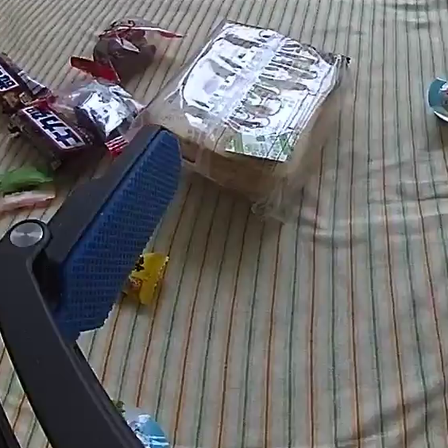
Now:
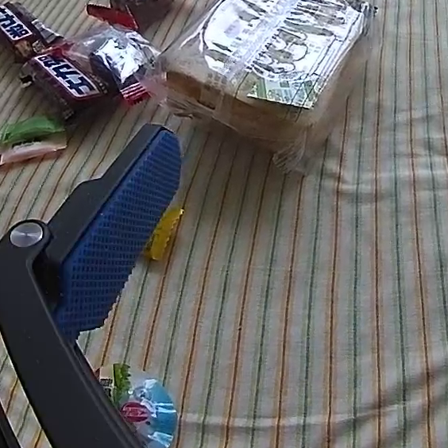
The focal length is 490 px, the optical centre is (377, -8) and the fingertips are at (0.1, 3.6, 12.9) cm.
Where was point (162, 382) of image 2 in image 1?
[154, 417]
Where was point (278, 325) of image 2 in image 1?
[261, 363]
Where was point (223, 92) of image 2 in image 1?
[202, 147]
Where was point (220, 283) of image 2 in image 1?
[205, 324]
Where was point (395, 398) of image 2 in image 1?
[374, 429]
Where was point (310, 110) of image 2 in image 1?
[285, 163]
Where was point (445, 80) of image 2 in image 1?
[416, 127]
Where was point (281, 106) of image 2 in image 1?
[257, 159]
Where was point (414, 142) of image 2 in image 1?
[387, 189]
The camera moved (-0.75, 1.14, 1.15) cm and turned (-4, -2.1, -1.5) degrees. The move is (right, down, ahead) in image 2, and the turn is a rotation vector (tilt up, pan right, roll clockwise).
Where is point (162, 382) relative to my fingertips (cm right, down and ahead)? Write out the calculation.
Same point in image 1: (154, 417)
Lens distortion: too large to triangulate
Depth ≈ 13.2 cm
Right of the camera ≈ -8.5 cm
Down from the camera ≈ 15.3 cm
From the fingertips = (right, down, depth) − fingertips = (-8.5, 15.3, 13.2) − (0.1, 3.6, 12.9) = (-8.6, 11.7, 0.3) cm
Would the fingertips close on that exact spot? no
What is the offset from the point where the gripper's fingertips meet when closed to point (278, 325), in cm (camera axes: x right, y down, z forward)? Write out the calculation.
Same point in image 1: (261, 363)
Lens distortion: too large to triangulate
Depth ≈ 16.3 cm
Right of the camera ≈ -4.1 cm
Down from the camera ≈ 13.6 cm
From the fingertips = (right, down, depth) − fingertips = (-4.1, 13.6, 16.3) − (0.1, 3.6, 12.9) = (-4.2, 10.0, 3.4) cm
Would the fingertips close on that exact spot? no
